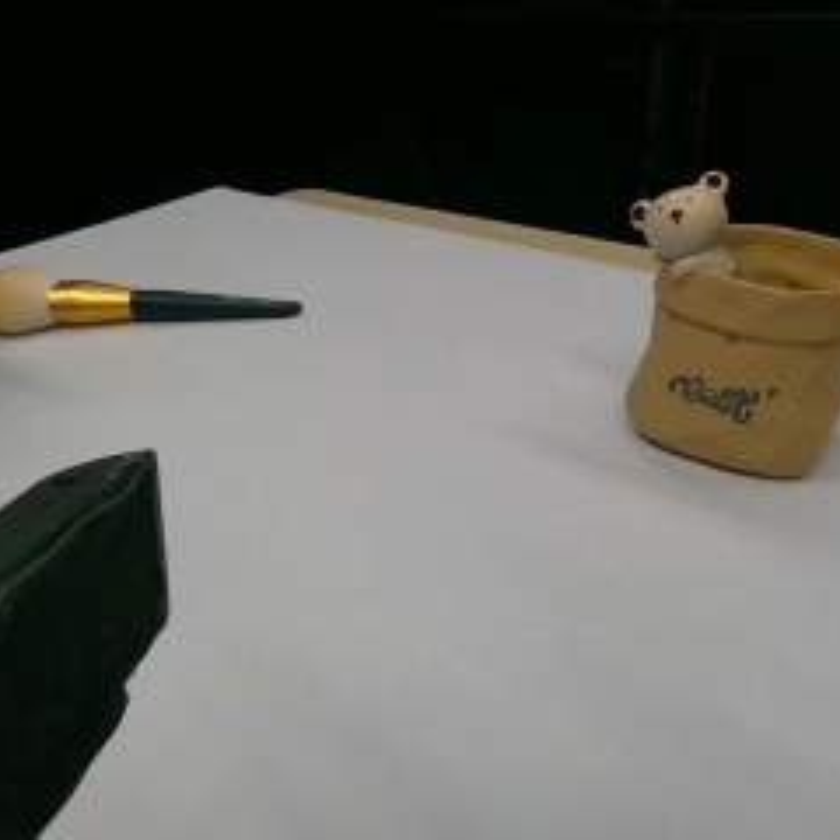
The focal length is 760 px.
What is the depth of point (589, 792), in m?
0.186
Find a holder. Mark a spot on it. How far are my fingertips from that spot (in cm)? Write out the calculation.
Where the fingertips would meet: at (510, 478), depth ≈ 11.2 cm
Holder: at (754, 348), depth ≈ 26.4 cm
Ahead = object depth − fingertip depth = 26.4 − 11.2 = 15.2 cm
Right of the fingertips ≈ 9.7 cm
Down from the fingertips ≈ -3.4 cm
Total distance = √(ahead² + right² + down²) = √(15.2² + 9.7² + (-3.4)²) = 18.3 cm
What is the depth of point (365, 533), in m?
0.275
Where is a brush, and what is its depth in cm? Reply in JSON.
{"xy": [124, 302], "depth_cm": 43.9}
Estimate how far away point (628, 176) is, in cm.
175.6
